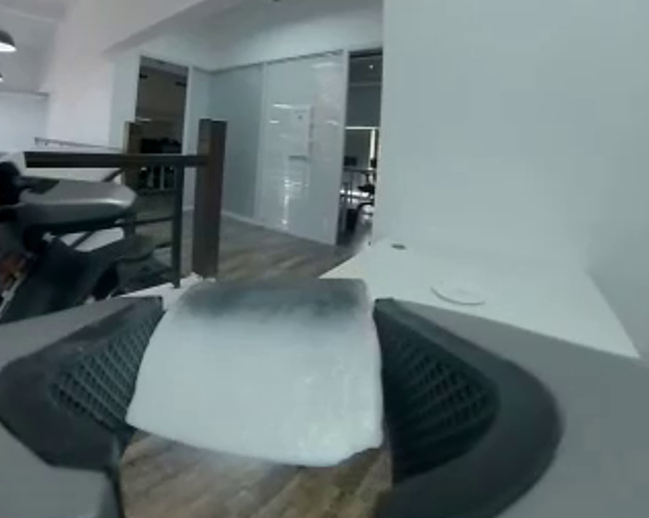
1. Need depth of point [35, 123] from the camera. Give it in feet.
15.3 ft
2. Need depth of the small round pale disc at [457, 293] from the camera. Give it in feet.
2.9 ft
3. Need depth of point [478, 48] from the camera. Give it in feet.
3.3 ft
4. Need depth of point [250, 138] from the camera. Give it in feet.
14.9 ft
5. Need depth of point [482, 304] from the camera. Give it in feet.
2.7 ft
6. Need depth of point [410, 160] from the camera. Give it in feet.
4.2 ft
